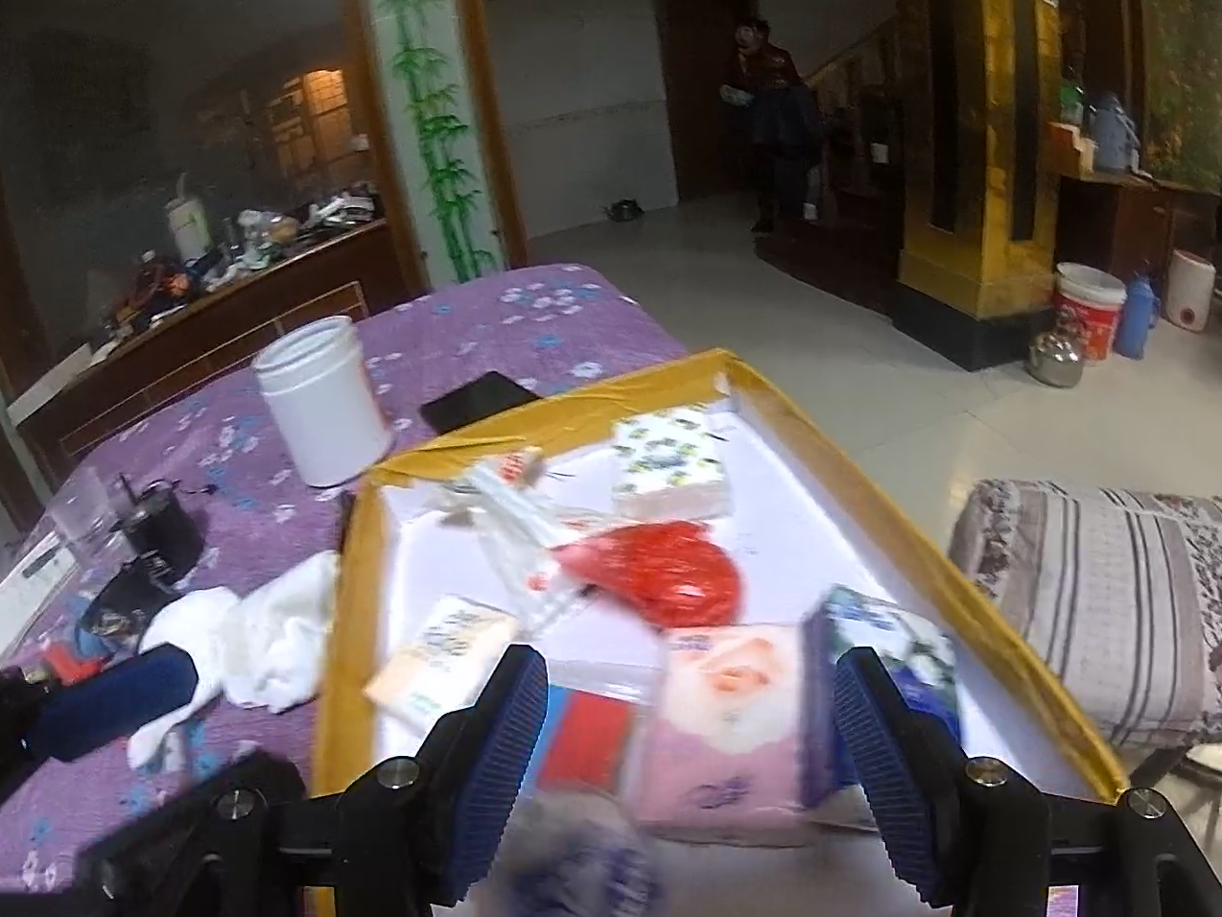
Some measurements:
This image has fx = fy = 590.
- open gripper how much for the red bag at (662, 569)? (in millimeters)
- The width across the red bag at (662, 569) works out to 42 millimeters.
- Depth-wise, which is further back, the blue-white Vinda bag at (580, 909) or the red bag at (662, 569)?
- Of the blue-white Vinda bag at (580, 909) and the red bag at (662, 569), the one with the larger depth is the red bag.
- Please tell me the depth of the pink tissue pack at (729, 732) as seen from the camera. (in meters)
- The pink tissue pack at (729, 732) sits 0.166 meters from the camera.
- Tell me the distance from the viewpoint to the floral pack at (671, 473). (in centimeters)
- Measured from the camera, the floral pack at (671, 473) is 27.6 centimeters away.
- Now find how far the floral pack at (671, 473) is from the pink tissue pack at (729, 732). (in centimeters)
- Measured point to point, the pink tissue pack at (729, 732) and the floral pack at (671, 473) are 13.8 centimeters apart.
